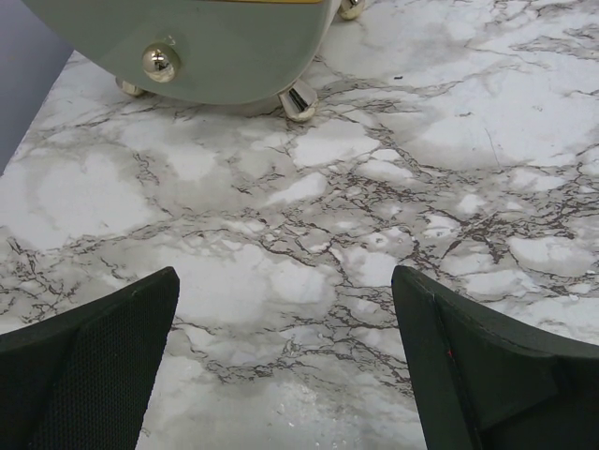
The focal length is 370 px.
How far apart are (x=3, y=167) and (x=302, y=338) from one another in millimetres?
294

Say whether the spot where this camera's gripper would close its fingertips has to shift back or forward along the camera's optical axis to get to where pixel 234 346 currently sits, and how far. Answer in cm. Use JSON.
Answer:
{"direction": "forward", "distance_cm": 4.4}

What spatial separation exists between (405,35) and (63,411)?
1.073 feet

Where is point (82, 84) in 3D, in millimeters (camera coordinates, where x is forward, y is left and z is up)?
(334, 203, 133)

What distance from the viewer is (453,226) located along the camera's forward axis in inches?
8.18

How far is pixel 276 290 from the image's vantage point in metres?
0.205

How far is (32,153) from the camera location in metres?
0.297

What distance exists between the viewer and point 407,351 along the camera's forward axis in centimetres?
13.0

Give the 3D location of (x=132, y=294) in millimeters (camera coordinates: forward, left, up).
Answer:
(109, 51, -19)

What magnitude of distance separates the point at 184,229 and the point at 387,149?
0.467 feet

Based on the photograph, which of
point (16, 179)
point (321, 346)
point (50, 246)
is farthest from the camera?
point (16, 179)

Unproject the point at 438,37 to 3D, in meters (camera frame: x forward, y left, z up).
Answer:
(0.290, -0.108, 0.153)

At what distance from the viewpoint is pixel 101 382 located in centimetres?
9.0

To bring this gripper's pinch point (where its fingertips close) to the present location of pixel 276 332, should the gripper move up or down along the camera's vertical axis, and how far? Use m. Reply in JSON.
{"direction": "down", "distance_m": 0.035}

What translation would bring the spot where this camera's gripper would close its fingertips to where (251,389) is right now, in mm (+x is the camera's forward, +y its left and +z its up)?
(32, 18, -60)

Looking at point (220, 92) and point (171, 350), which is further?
point (220, 92)

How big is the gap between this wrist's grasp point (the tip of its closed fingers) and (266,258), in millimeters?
69

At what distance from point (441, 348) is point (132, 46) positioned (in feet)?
0.842

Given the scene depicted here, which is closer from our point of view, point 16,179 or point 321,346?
point 321,346

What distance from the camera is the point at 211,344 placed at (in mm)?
196

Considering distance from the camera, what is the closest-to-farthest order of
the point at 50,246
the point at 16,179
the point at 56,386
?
the point at 56,386, the point at 50,246, the point at 16,179

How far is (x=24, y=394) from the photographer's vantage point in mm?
65

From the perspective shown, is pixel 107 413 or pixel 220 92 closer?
pixel 107 413

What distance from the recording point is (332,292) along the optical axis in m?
0.200

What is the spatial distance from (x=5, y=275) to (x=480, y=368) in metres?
0.286

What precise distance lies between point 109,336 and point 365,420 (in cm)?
12.3

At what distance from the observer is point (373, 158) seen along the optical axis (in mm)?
240
